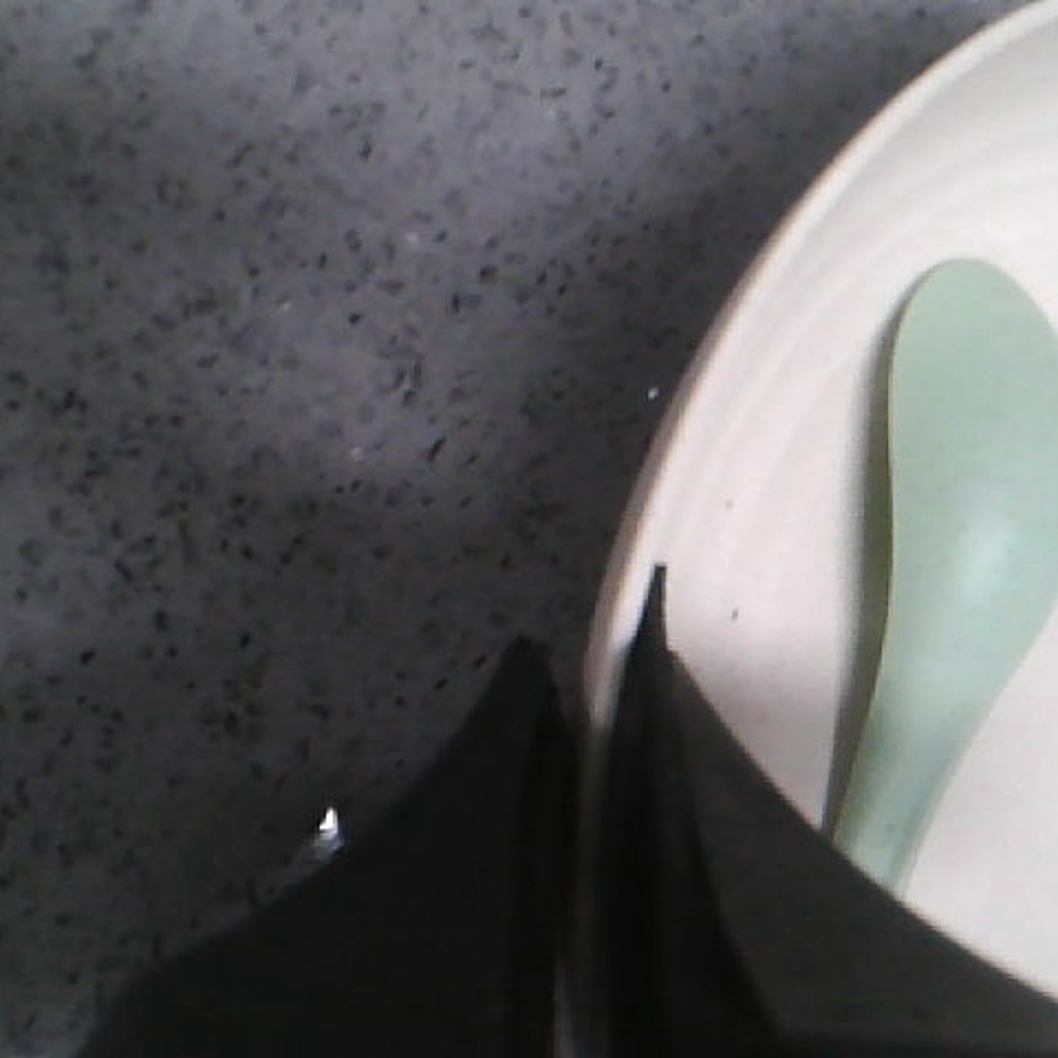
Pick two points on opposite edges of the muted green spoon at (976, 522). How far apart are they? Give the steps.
Actual size ≈ 8.6 cm
Edges: (946, 784), (1005, 276)
Size in the image = sqrt((1005 - 946)^2 + (784 - 276)^2) = 511 px
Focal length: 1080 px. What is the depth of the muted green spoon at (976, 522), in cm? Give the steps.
Depth = focal length * actual size / size in the image = 1080 * 8.6 / 511 = 18.2 cm
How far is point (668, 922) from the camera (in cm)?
7.3
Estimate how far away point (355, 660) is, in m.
0.150
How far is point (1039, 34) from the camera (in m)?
0.153
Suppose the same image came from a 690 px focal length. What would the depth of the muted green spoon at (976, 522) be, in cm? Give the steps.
Depth = focal length * actual size / size in the image = 690 * 8.6 / 511 = 11.6 cm
